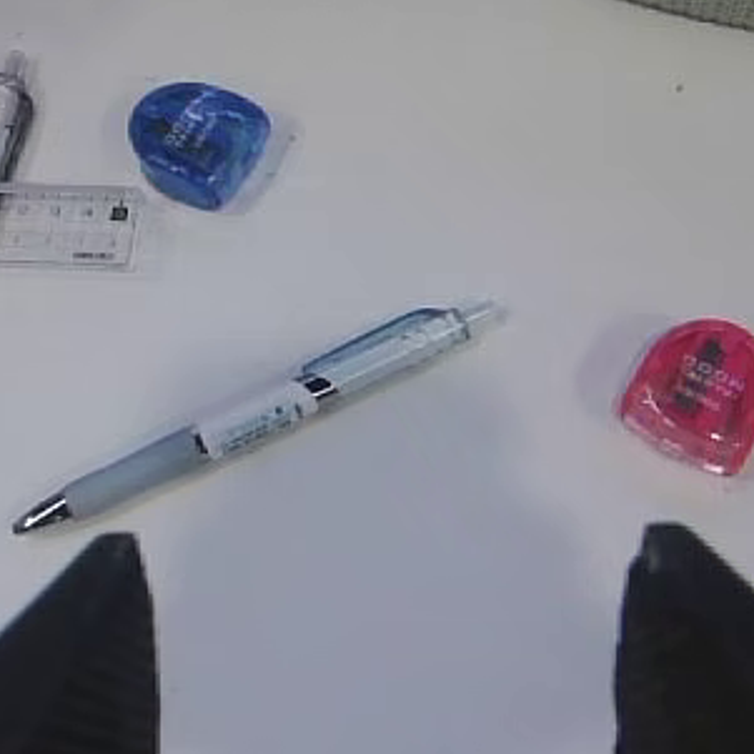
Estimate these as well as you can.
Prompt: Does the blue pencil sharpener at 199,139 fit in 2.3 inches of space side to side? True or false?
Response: True.

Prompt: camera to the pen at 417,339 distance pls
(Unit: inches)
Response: 14.0 inches.

